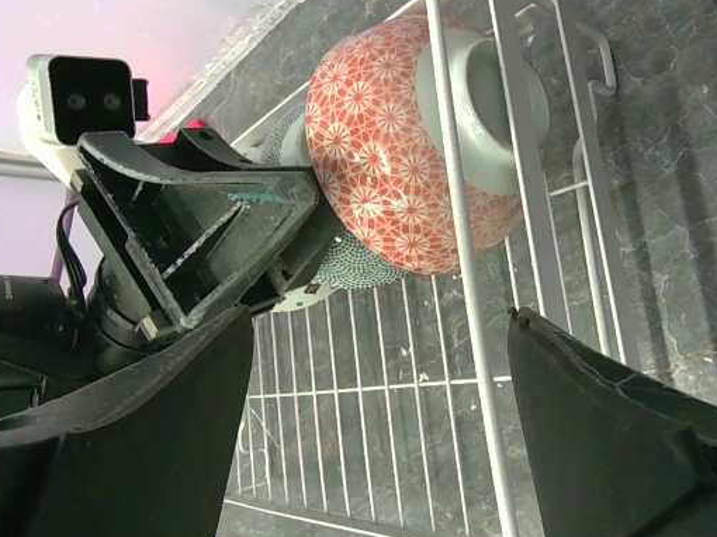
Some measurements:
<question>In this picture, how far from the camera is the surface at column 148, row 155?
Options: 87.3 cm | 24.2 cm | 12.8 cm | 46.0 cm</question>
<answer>24.2 cm</answer>
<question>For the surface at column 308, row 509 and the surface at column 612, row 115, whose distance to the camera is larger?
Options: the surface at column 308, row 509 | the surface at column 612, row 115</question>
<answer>the surface at column 308, row 509</answer>
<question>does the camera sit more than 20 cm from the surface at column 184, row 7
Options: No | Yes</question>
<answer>Yes</answer>
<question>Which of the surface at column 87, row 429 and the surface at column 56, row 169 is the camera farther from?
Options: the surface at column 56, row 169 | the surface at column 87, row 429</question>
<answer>the surface at column 56, row 169</answer>
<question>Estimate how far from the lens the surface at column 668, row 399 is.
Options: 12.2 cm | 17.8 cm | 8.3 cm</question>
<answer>8.3 cm</answer>
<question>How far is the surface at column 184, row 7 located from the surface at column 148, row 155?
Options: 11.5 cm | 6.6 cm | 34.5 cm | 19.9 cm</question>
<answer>34.5 cm</answer>
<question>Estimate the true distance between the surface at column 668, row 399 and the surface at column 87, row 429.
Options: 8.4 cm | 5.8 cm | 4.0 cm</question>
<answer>8.4 cm</answer>
